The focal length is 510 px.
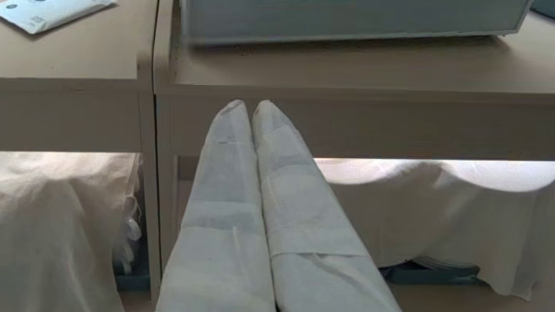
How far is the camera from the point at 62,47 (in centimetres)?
51.6

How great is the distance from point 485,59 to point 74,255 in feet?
2.063

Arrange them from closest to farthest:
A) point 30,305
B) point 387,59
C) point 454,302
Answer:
point 387,59
point 30,305
point 454,302

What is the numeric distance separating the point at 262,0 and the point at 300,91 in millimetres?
109

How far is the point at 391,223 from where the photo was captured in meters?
0.859

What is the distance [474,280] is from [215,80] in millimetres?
697

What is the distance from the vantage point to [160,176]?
1.965ft

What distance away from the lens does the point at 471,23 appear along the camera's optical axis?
0.602 meters

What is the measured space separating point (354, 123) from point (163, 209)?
0.843 ft

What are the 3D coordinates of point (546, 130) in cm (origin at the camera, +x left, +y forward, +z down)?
(-29.0, 60.6, -2.9)

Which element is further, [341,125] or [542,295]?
[542,295]

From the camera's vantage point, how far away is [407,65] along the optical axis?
0.574m

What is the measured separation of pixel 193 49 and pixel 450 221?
0.518 m

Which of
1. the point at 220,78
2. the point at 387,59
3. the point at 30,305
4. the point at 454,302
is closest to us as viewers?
the point at 220,78

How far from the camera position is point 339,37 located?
59.1cm

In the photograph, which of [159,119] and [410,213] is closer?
[159,119]

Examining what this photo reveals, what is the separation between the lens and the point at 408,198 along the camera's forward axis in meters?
0.841

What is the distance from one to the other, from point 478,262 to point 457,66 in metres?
0.459

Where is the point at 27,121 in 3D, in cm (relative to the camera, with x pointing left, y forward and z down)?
(26.1, 50.2, -3.6)

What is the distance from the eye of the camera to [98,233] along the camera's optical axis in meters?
0.789

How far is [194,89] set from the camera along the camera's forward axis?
0.503 metres

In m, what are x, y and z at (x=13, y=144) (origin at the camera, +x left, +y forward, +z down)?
(0.285, 0.519, -0.012)

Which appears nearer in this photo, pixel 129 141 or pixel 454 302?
pixel 129 141
